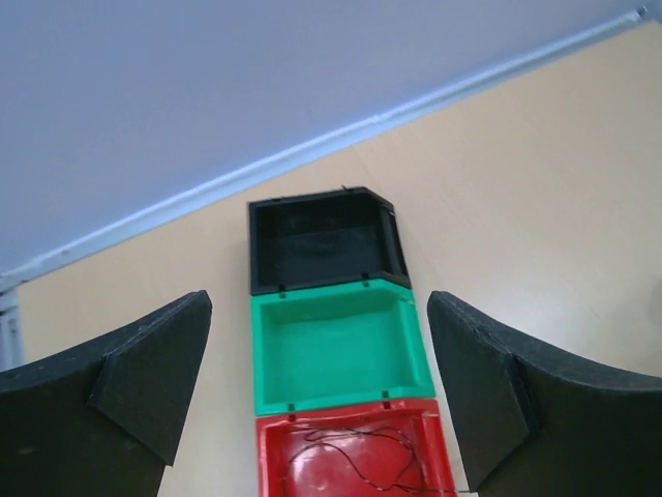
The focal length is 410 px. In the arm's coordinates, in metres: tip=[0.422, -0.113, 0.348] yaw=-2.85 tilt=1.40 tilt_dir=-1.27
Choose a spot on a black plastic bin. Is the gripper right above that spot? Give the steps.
Black plastic bin: at (336, 237)
Going straight down, the gripper lands at: (344, 406)
Error right in the image ≈ -0.010 m
Error up in the image ≈ 0.222 m
Image right, in the arm's axes = (cos(yaw), sin(yaw)) = (cos(-2.85), sin(-2.85)) = (-0.958, -0.287)
Image up, in the arm's axes = (-sin(yaw), cos(yaw)) = (0.287, -0.958)
Move = error right × image right + error up × image up = -0.010 × (-0.958, -0.287) + 0.222 × (0.287, -0.958) = (0.073, -0.210) m
Goal = tip + move = (0.422, -0.113) + (0.073, -0.210) = (0.495, -0.323) m
Length of the move = √(0.073² + (-0.210)²) = 0.222 m
Lined up (within 0.02 m)? 0.222 ≥ 0.02, so no
